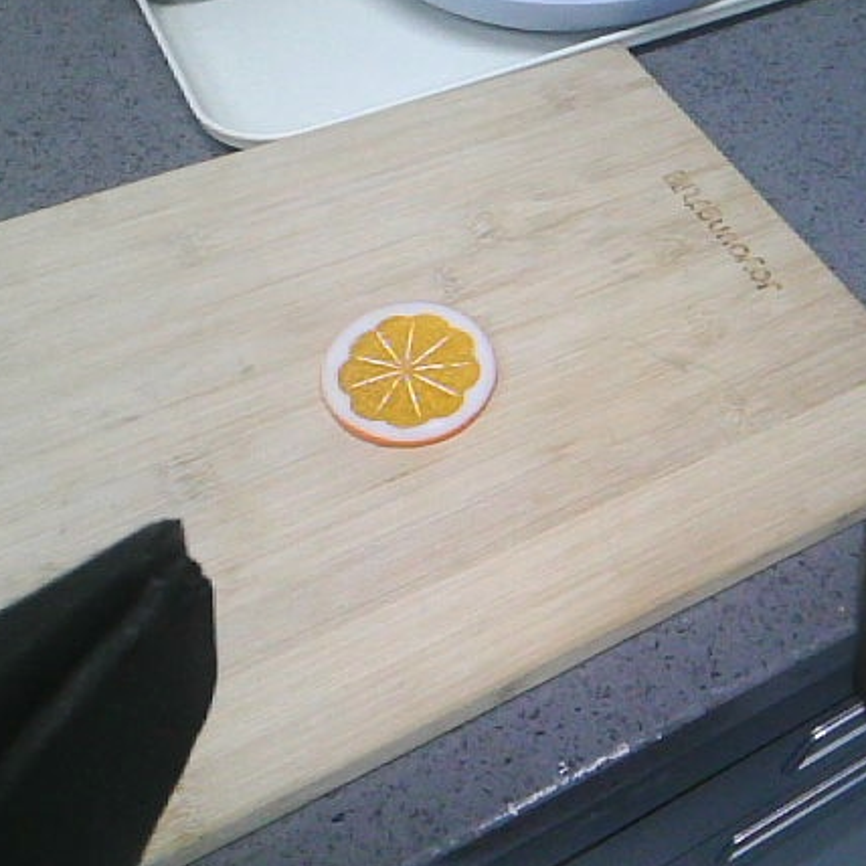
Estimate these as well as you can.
Ignore everything else; how wide is the orange at 407,377?
A. 215 mm
B. 110 mm
C. 57 mm
D. 29 mm
Answer:
C.
Could you estimate how far the orange at 407,377 is from the camera?
A. 328 mm
B. 74 mm
C. 156 mm
D. 35 mm
Answer:
A.
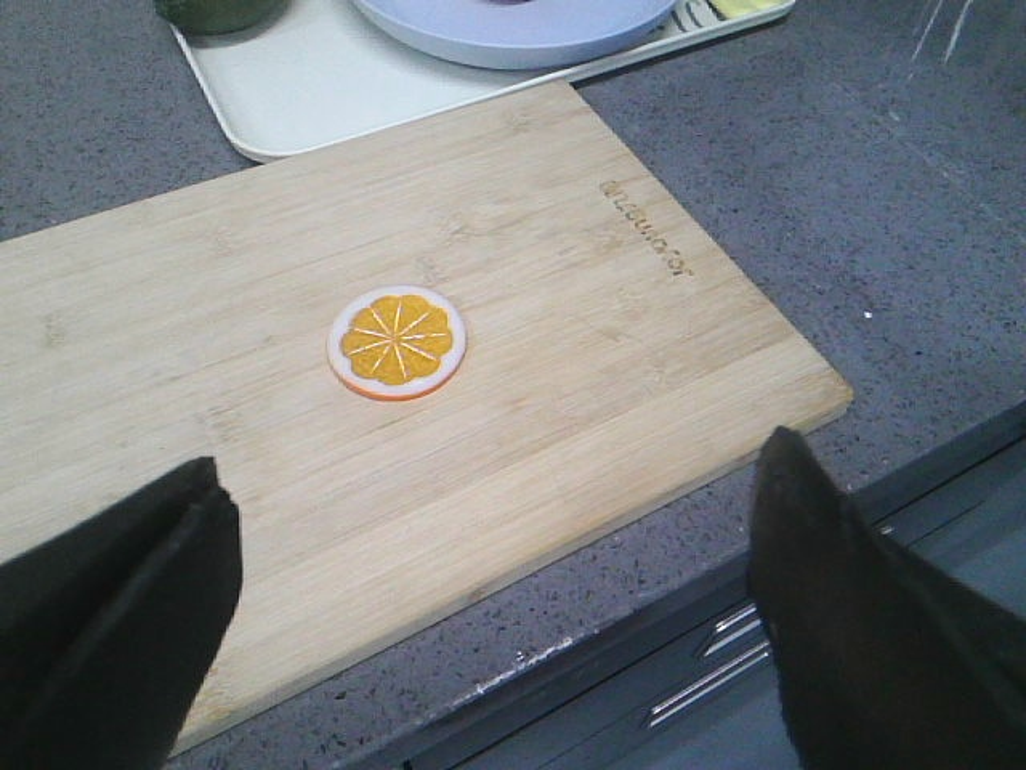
Could you estimate how far the plate at 486,47 is from the camera?
A. 648 mm
B. 438 mm
C. 296 mm
D. 958 mm
Answer:
B.
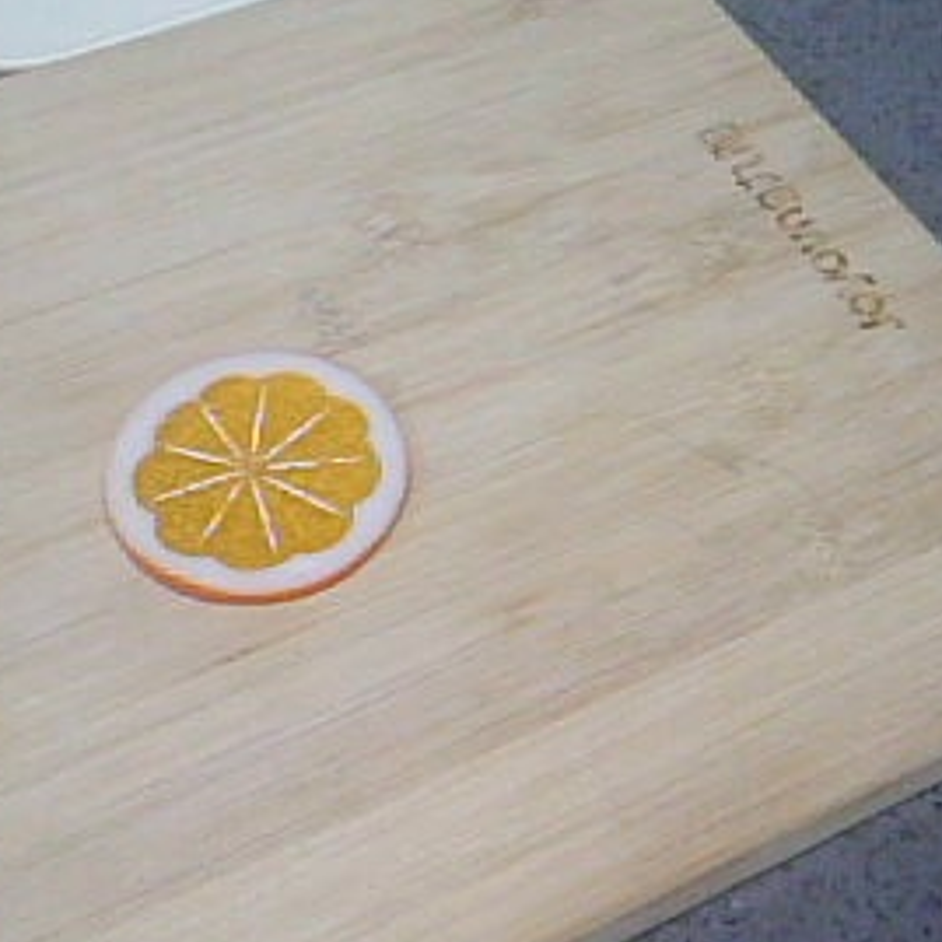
Could you estimate how far the orange at 253,485 is from the camera?
A. 326 mm
B. 231 mm
Answer:
A.
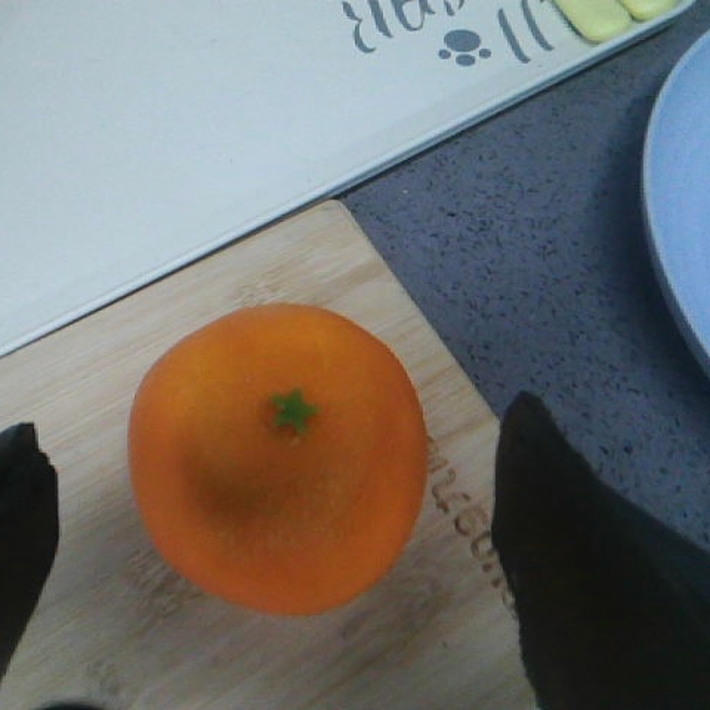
Could you estimate how far the plate at 703,156 is from the camera?
A. 473 mm
B. 264 mm
Answer:
B.
